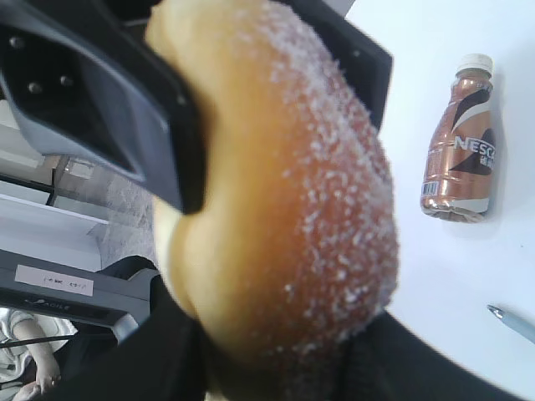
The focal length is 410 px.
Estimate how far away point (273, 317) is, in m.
0.07
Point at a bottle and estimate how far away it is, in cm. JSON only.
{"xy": [456, 190], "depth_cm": 36.6}
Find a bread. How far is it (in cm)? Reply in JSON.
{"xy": [282, 267], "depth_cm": 7.1}
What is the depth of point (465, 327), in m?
0.38
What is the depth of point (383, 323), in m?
0.08
